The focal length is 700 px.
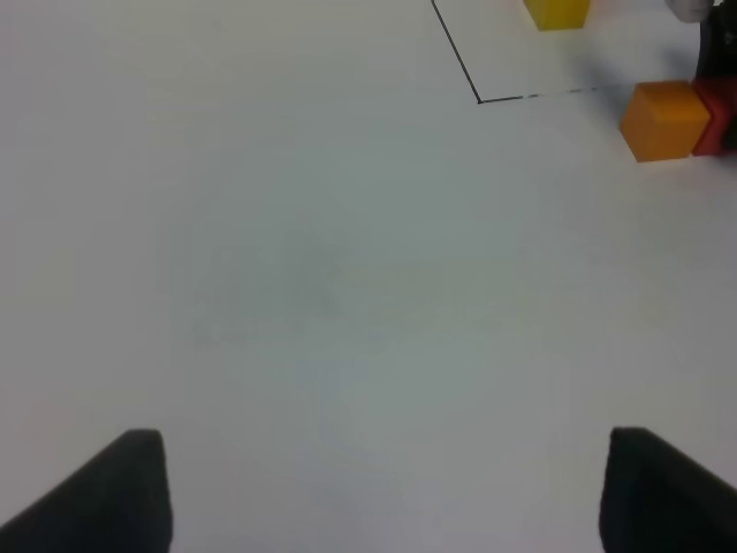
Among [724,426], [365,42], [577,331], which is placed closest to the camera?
[724,426]

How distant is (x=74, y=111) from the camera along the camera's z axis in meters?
0.522

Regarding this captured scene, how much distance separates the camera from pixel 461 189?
47.6cm

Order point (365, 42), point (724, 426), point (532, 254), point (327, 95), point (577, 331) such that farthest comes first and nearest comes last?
point (365, 42) → point (327, 95) → point (532, 254) → point (577, 331) → point (724, 426)

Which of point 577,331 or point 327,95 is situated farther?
point 327,95

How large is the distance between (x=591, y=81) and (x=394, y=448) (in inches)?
13.20

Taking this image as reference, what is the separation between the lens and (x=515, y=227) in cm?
45.7

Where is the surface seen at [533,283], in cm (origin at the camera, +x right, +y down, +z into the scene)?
(10.2, 0.7, 43.0)

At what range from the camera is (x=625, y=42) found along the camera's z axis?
1.873ft

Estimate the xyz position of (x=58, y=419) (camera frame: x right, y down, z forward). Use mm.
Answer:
(-165, 79, 378)

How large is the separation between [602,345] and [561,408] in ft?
0.164

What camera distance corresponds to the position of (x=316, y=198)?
0.472m

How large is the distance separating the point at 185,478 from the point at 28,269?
0.177 meters

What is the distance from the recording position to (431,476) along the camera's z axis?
0.359 meters

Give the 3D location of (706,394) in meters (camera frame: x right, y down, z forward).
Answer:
(0.185, 0.066, 0.387)

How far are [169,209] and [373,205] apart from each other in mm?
135

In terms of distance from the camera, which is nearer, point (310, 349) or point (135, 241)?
point (310, 349)

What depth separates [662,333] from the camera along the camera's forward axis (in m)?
0.409

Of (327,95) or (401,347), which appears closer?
(401,347)

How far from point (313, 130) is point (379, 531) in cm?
28.7

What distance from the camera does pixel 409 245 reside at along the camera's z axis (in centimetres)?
44.8

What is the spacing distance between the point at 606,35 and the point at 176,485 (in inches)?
18.62

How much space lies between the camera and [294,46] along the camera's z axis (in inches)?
22.35
